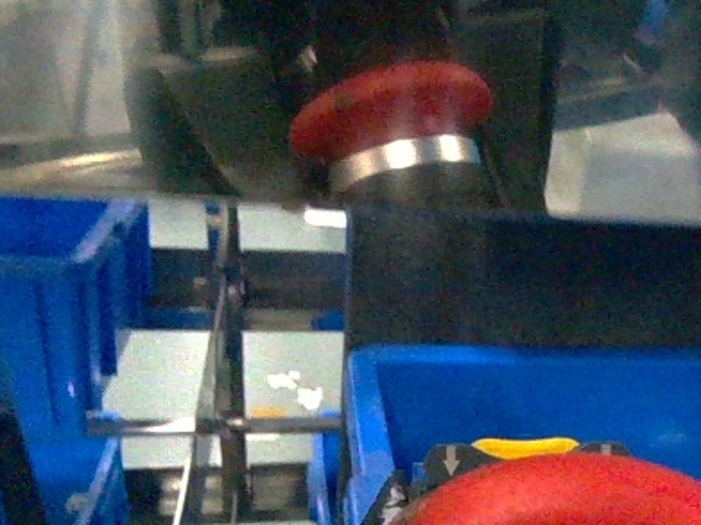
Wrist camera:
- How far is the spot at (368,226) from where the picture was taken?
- Roughly 0.398 meters from the viewpoint.
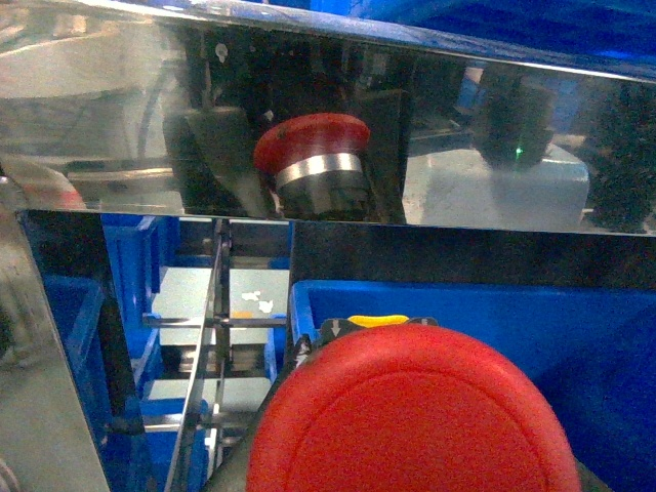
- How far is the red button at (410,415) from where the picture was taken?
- Roughly 0.059 meters from the viewpoint.
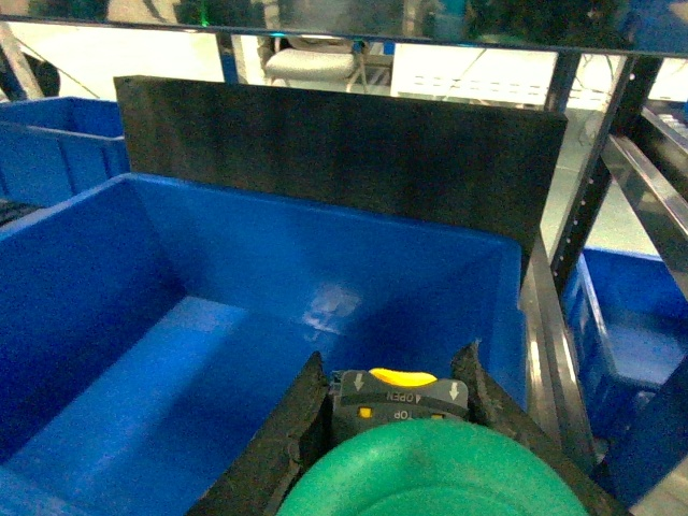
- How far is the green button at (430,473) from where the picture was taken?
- Roughly 0.061 meters from the viewpoint.
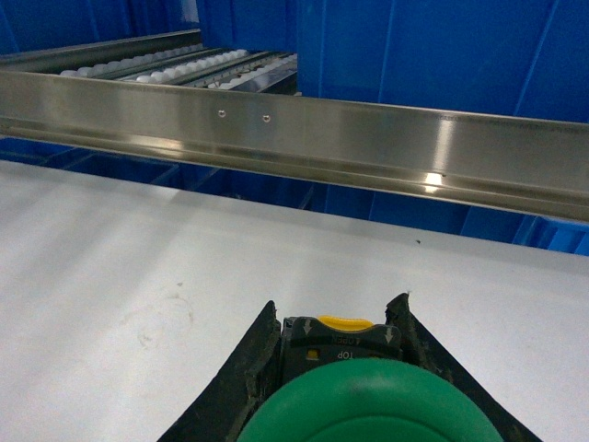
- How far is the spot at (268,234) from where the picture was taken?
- Roughly 0.493 meters from the viewpoint.
